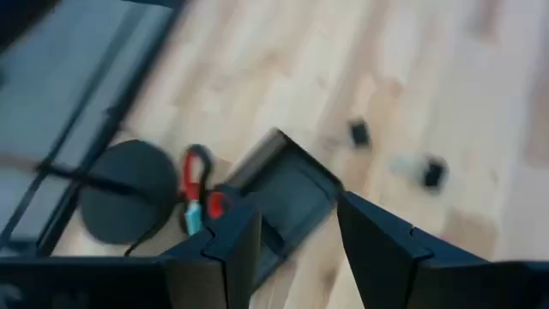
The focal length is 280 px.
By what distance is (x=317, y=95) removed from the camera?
1.270 feet

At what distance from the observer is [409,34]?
0.381m

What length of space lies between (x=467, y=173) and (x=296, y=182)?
193mm

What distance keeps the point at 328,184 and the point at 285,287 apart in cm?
13.0

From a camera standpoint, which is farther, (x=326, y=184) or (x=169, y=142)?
(x=169, y=142)

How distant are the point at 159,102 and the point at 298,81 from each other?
9.19 inches

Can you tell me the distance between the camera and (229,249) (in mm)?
63

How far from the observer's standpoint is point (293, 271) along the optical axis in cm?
31.9

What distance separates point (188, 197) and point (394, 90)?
11.23 inches

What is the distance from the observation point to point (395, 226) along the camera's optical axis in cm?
7.4

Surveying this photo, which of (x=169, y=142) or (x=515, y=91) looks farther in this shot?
(x=169, y=142)

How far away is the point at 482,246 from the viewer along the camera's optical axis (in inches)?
11.02

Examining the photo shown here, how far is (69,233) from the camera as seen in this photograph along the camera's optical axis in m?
0.418

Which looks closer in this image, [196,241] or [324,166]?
[196,241]

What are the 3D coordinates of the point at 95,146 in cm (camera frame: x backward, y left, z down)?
(-43.8, 28.7, -1.7)

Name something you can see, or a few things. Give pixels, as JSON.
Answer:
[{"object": "red-handled scissors", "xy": [199, 176]}]

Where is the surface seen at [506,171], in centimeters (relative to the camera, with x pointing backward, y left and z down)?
(-29.6, -24.9, 1.5)

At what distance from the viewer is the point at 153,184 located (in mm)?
378
